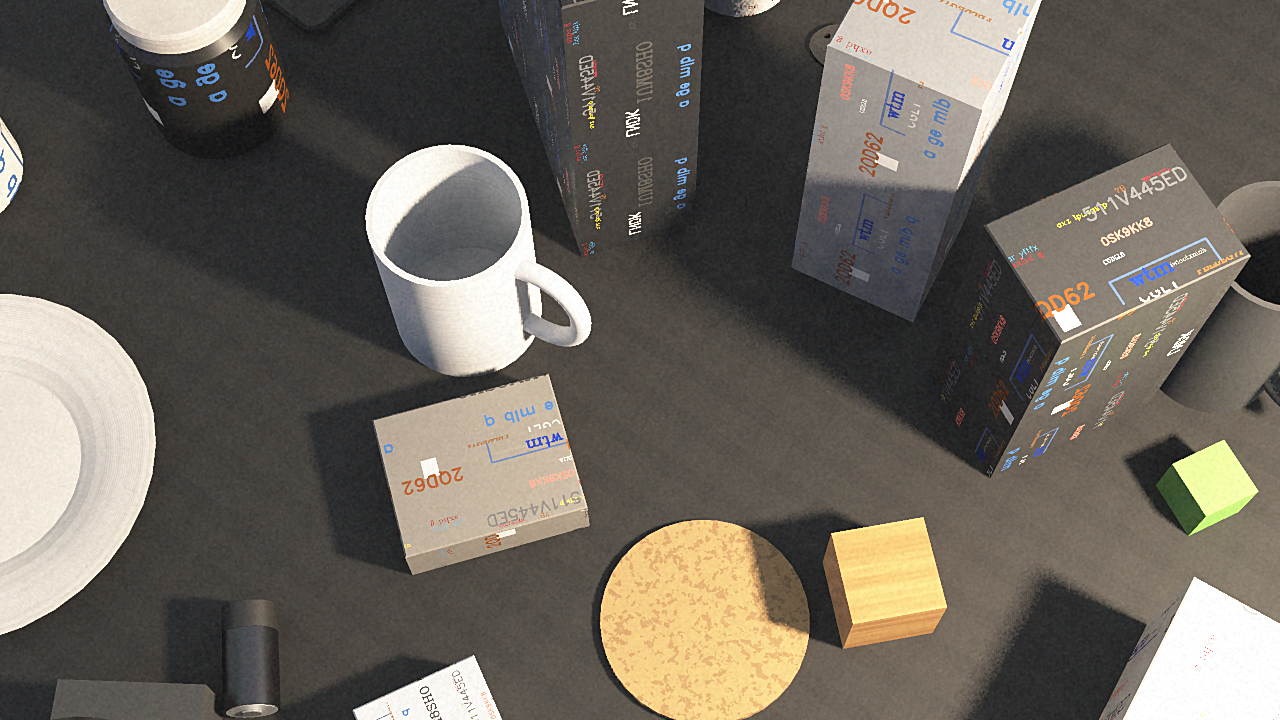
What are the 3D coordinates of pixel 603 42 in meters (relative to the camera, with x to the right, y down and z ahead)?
(-0.016, -0.136, 0.712)

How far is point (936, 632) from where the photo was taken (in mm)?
795

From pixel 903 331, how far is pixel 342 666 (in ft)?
1.075

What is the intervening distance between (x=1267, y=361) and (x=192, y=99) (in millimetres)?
543

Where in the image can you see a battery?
[250, 658]

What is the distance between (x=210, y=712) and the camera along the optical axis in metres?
0.760

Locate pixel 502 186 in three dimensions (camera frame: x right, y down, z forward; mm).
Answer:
(-66, -84, 803)

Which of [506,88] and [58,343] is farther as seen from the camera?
[506,88]

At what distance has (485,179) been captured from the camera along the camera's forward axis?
80.8cm

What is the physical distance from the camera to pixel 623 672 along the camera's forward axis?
78.4 cm

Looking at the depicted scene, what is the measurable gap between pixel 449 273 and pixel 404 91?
120mm

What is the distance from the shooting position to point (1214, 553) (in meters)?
0.810

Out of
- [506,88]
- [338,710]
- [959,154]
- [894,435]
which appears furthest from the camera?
[506,88]

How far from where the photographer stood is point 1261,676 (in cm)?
70.7

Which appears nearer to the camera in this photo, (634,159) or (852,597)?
(852,597)

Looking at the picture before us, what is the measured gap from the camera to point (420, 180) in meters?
0.807

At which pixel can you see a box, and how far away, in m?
(904,140), 0.726 m

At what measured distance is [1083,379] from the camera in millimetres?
746

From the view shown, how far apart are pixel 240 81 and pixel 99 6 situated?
6.09 inches
